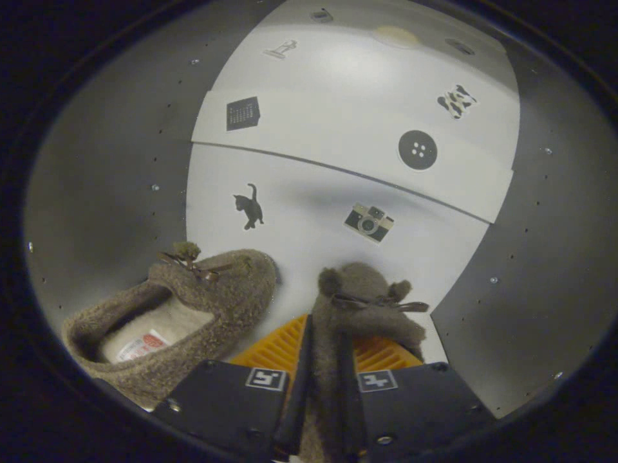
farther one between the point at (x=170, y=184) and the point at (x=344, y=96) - the point at (x=170, y=184)
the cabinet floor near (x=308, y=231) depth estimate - 20.8 cm
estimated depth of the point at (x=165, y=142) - 15.1 cm
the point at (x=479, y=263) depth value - 16.6 cm
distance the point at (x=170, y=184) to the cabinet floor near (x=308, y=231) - 16.3 cm
